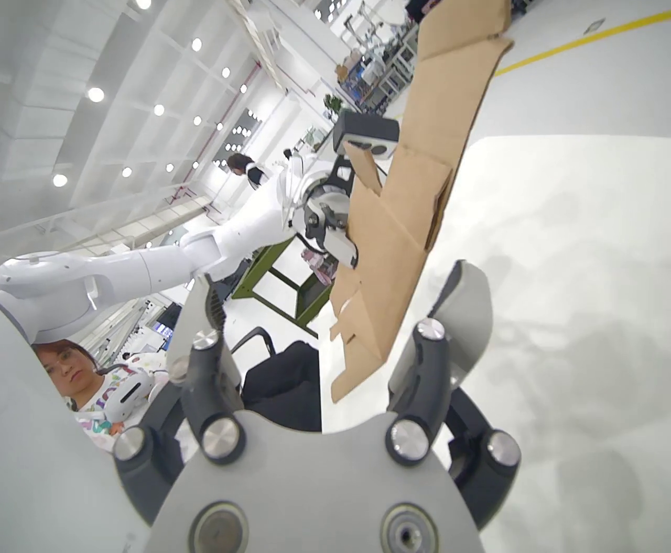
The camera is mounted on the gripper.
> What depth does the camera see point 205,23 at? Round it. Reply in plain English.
That's 4.1 metres.
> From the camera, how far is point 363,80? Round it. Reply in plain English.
Depth: 4.9 metres.
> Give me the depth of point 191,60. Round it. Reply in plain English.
Approximately 4.5 metres.
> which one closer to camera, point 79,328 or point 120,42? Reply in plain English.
The closer one is point 79,328.
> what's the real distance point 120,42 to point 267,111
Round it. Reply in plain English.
They're about 3.4 metres apart.
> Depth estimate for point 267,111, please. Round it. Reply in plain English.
Maybe 6.2 metres.
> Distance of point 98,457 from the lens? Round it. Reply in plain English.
About 0.3 metres.
